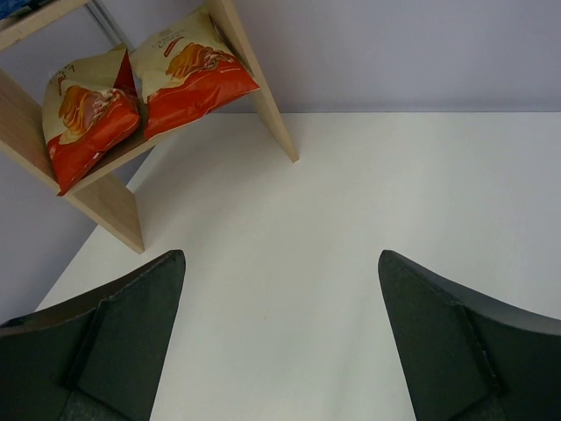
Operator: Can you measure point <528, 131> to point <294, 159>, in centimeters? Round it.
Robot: 43 centimeters
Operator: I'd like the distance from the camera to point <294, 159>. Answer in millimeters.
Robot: 731 millimeters
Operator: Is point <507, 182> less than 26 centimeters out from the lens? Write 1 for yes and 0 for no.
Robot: 0
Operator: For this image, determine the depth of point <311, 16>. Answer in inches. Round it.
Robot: 25 inches
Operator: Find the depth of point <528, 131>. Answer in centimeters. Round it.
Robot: 59 centimeters
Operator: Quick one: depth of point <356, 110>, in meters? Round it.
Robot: 0.77 meters
